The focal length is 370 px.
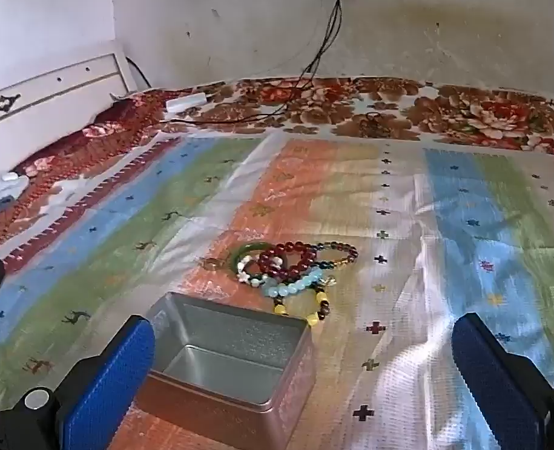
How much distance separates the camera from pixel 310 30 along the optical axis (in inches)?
42.53

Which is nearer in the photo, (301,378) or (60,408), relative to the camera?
(60,408)

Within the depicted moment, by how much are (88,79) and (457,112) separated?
4.089 ft

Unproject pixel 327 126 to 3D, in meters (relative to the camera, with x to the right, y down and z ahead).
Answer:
(0.132, -0.260, 0.950)

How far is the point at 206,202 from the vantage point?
0.633m

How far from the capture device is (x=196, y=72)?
1291mm

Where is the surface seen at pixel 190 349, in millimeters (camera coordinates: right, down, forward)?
(-87, 123, 348)

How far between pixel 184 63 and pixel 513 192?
1.187 metres

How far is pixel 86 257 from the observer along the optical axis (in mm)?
504

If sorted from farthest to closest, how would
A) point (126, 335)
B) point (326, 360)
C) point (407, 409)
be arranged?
point (326, 360)
point (407, 409)
point (126, 335)

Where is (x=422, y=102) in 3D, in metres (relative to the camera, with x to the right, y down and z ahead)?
(0.414, -0.352, 0.969)

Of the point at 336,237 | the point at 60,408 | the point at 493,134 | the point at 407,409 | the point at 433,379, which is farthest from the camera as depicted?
the point at 493,134

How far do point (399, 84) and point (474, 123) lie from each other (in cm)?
27.1

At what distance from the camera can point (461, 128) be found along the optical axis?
86.7 cm

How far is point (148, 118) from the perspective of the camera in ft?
3.698

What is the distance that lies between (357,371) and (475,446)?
0.409ft

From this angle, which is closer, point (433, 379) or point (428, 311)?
point (433, 379)

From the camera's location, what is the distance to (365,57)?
3.512 feet

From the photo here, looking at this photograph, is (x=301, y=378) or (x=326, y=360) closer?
(x=301, y=378)

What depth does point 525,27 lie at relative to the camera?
2.730ft

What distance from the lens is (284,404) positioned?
23.3 cm

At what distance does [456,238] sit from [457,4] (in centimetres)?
85.1

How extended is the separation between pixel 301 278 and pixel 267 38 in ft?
3.223
